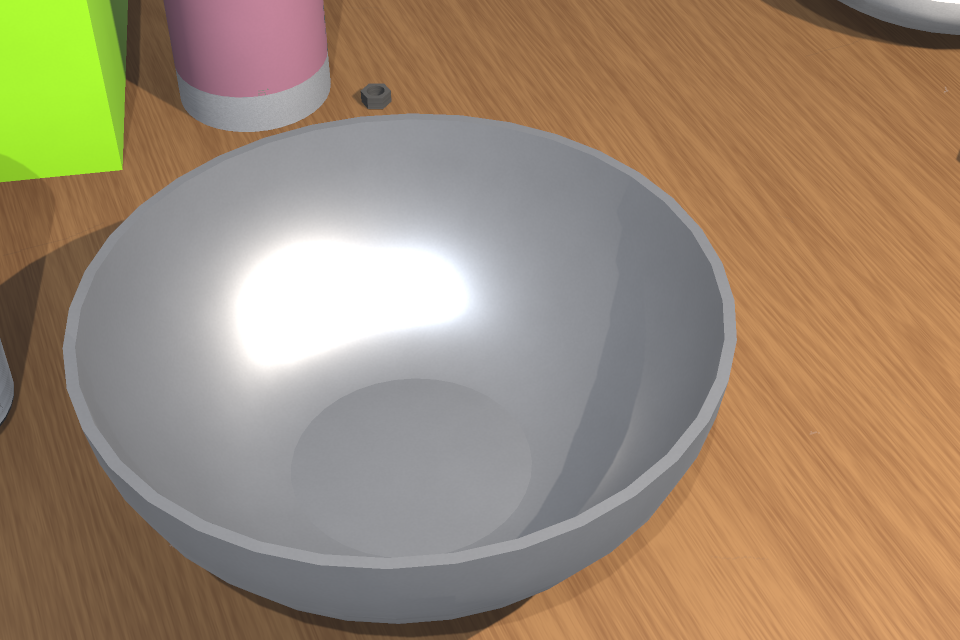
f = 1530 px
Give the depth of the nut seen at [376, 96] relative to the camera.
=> The depth is 0.558m.
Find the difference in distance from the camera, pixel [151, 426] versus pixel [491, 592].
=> Estimated 0.066m.
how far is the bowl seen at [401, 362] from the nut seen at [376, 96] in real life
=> Roughly 0.141m.
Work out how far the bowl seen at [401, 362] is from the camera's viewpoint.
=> The depth is 0.454m.
